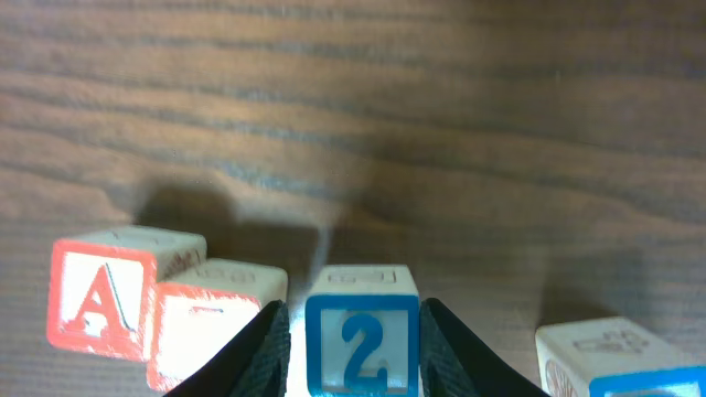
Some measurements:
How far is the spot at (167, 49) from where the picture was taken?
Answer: 123 mm.
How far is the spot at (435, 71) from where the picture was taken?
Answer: 117 mm.
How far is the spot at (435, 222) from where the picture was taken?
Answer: 119 mm.
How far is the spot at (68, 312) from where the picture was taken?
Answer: 97 mm.
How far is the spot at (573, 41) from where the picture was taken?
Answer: 114 mm.
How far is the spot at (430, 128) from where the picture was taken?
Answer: 118 mm.
